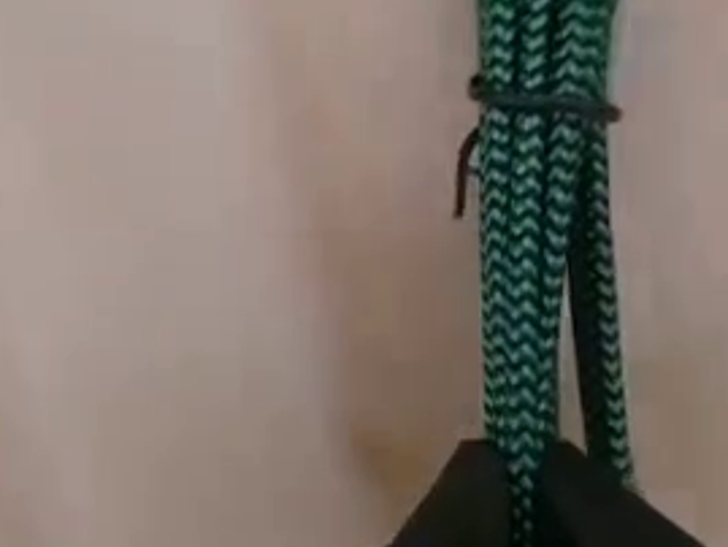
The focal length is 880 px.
Of the surface at column 304, row 104 and the surface at column 499, row 396, the lower depth value goes to the surface at column 499, row 396.
The surface at column 604, row 350 and the surface at column 182, row 253 are 6.0cm apart.
Of the surface at column 683, row 261 and the surface at column 534, row 329, the shallower in depth is the surface at column 534, row 329.
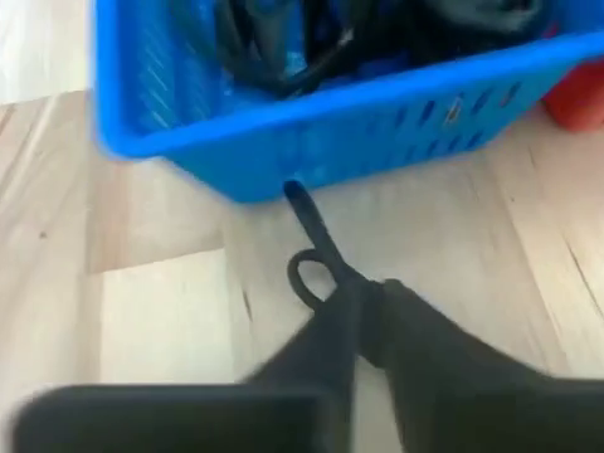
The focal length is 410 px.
The surface at column 407, row 278 and the surface at column 13, row 230 are 13.4cm apart.
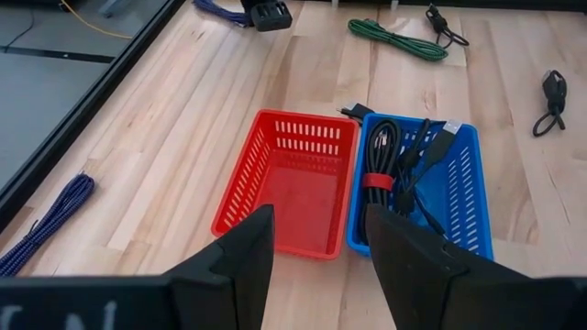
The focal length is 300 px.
The red basket at column 289, row 183 and the blue basket at column 463, row 198 are 18.0cm apart.
